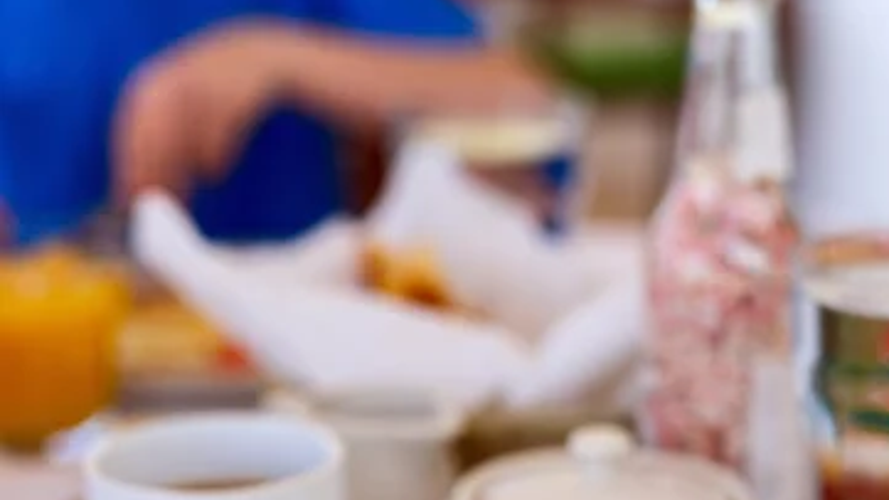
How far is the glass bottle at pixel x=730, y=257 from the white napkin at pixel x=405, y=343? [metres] 0.164
